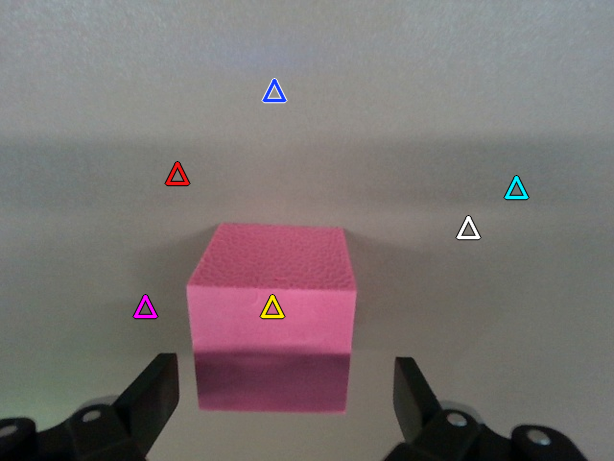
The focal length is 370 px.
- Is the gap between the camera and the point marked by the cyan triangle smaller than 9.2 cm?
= no
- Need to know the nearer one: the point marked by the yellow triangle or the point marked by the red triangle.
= point marked by the yellow triangle
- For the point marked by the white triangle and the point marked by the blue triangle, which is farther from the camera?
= point marked by the white triangle
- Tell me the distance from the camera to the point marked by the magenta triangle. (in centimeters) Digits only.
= 19.5
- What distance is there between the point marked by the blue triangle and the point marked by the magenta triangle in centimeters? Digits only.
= 12.8
